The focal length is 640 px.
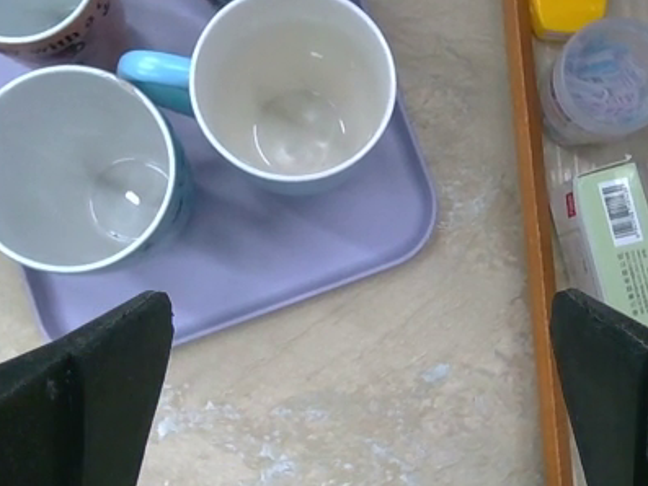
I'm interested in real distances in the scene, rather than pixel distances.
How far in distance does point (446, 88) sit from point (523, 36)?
51 mm

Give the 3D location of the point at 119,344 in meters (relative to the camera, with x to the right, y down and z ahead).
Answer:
(-0.038, 0.019, 0.122)

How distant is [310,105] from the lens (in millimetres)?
355

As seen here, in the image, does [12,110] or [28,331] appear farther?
[28,331]

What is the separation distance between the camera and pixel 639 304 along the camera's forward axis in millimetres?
300

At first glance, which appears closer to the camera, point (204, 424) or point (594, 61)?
point (594, 61)

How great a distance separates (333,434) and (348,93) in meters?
0.183

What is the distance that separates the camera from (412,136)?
13.91 inches

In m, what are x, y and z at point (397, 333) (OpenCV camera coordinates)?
(0.041, 0.050, 0.356)

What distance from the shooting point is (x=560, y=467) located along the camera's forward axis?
12.91 inches

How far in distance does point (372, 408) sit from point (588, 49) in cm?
22.4

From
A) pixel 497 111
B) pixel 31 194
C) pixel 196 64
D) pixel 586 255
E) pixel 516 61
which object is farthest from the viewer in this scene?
pixel 497 111

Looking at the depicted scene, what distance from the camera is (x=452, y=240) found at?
36.1 cm

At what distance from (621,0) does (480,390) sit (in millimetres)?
246

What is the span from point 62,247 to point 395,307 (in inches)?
6.82

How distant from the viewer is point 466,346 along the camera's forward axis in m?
0.357

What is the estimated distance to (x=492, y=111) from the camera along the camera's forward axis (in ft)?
1.202

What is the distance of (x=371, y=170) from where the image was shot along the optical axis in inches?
14.15

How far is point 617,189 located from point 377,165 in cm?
12.7

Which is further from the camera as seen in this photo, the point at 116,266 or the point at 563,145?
the point at 563,145

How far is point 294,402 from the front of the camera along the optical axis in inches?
13.90

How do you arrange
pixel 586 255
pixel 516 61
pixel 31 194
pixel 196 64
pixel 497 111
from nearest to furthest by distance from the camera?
pixel 196 64
pixel 31 194
pixel 586 255
pixel 516 61
pixel 497 111

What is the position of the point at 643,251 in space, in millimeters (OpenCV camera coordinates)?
(156, 4, 302)
